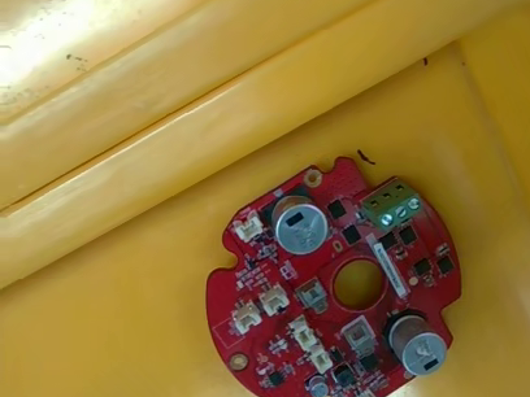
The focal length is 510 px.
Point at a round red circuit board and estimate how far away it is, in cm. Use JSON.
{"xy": [330, 293], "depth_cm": 17.8}
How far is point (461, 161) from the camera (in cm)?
18.0
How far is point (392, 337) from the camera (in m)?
0.181
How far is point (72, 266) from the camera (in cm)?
18.3
